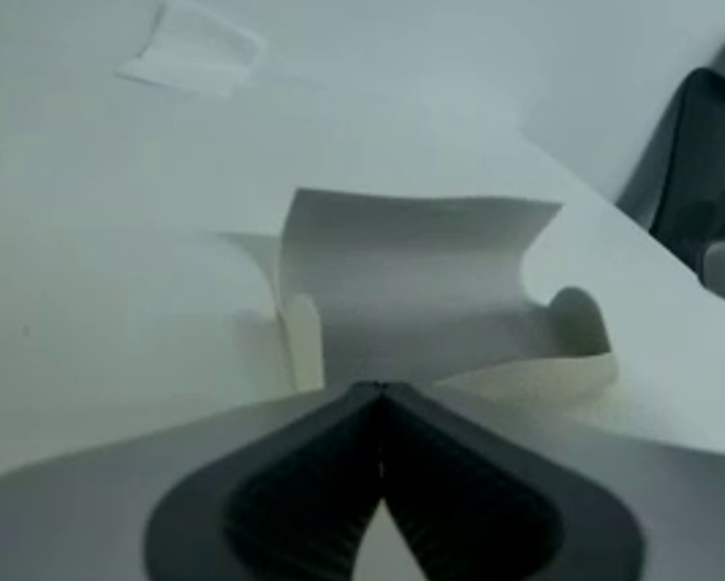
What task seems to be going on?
The gripper seems to be approaching a curled grey sheet on a white table, perhaps to handle it.
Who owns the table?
I can't tell from the photo who owns the table.
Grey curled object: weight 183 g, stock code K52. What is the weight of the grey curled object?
The grey curled object's weight is given as 183 g.
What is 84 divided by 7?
84 divided by 7 is 12.
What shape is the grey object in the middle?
A sheet with curled edges
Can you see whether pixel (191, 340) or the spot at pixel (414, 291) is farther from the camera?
spot at pixel (414, 291)
